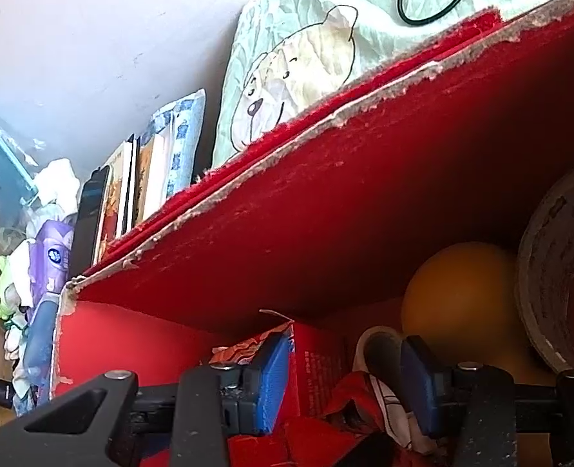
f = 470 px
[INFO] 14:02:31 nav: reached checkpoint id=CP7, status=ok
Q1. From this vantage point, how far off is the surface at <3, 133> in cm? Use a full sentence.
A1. The photo places the surface at <3, 133> at a depth of 61.6 cm.

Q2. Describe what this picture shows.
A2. A gripper reaches into a red cardboard box holding a few items, with books, a purple bottle and a cloth with a bear drawing outside it.

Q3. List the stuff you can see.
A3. red box, orange round object, small red carton, books, purple bottle, bear-print cloth, gripper fingers

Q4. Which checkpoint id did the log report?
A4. CP7

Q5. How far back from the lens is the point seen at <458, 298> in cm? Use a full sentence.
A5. In camera coordinates, the point seen at <458, 298> has a depth of 14.4 cm.

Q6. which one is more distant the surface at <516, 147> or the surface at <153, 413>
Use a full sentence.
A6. Between the surface at <516, 147> and the surface at <153, 413>, the more distant from the lens is the surface at <516, 147>.

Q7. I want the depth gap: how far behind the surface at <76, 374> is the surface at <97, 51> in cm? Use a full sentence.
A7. The depth offset of the surface at <97, 51> relative to the surface at <76, 374> is 32.1 cm.

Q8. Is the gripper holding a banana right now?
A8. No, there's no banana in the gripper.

